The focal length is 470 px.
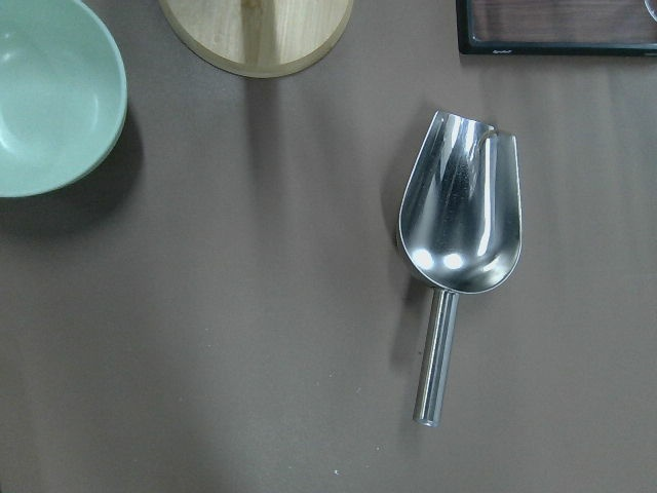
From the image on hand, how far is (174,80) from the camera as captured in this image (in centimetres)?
35.2

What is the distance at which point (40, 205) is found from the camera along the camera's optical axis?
33.6 centimetres

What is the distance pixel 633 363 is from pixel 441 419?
0.182 metres

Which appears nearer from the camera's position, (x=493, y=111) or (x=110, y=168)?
(x=110, y=168)

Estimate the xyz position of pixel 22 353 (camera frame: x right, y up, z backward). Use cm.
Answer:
(-21.6, -7.7, -33.3)

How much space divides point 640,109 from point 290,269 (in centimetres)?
34.0

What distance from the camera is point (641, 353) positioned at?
41.6 centimetres

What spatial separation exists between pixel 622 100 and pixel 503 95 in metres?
0.114

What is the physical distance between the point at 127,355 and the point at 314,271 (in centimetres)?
14.9

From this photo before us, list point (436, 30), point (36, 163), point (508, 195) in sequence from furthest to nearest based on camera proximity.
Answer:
1. point (436, 30)
2. point (508, 195)
3. point (36, 163)

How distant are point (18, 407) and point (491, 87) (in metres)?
0.434

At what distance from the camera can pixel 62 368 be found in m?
0.337

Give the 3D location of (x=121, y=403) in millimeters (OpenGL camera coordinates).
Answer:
(-151, -114, -343)

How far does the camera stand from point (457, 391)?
1.269ft

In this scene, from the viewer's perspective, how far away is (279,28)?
357mm

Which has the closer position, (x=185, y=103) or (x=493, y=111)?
(x=185, y=103)

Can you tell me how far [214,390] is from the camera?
1.162ft

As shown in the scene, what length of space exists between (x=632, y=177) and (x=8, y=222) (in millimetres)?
501

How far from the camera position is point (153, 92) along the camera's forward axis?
34.9 centimetres

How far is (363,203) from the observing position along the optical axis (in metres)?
0.376

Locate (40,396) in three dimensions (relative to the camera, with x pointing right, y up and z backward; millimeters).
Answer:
(-204, -107, -334)

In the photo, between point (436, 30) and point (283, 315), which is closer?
point (283, 315)

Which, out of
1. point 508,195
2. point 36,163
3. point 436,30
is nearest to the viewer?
point 36,163
